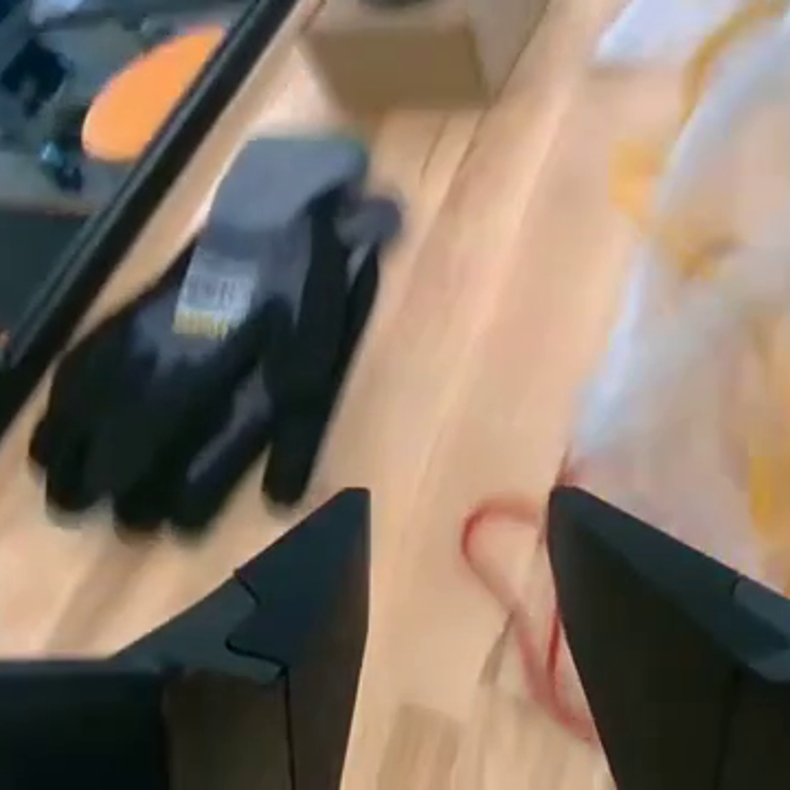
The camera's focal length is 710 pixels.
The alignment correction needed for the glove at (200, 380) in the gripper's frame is 9.9 cm left and 4.2 cm down.
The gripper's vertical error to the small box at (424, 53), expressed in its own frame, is 9.9 cm up.
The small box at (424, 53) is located 32.4 cm from the end effector's fingertips.
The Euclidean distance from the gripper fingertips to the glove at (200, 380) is 22.5 cm.
